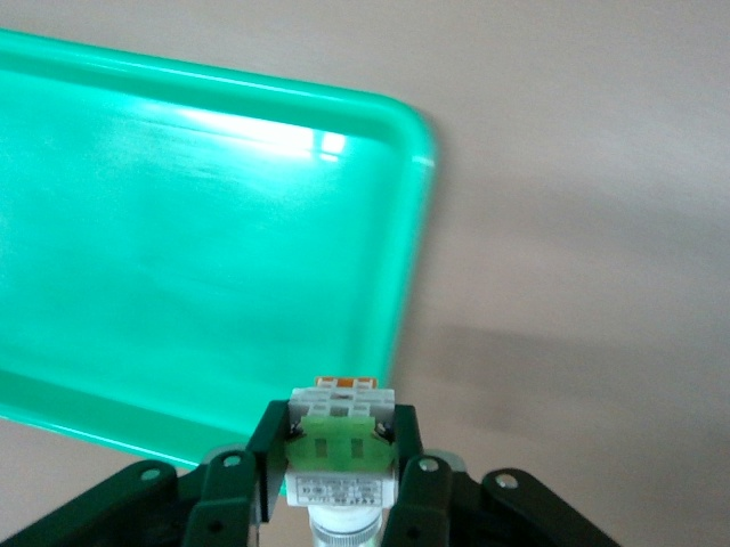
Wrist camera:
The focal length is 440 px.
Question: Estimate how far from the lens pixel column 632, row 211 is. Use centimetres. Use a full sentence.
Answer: The depth of pixel column 632, row 211 is 23.7 centimetres.

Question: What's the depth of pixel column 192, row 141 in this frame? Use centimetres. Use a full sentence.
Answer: The range from the camera to pixel column 192, row 141 is 26.0 centimetres.

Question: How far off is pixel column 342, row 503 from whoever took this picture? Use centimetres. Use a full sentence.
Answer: The distance between the lens and pixel column 342, row 503 is 14.2 centimetres.

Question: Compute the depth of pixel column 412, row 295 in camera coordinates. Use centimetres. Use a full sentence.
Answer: Relative to the camera, pixel column 412, row 295 sits at a depth of 26.7 centimetres.

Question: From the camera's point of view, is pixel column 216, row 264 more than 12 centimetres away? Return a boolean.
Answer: true

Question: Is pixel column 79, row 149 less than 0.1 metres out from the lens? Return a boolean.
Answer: false

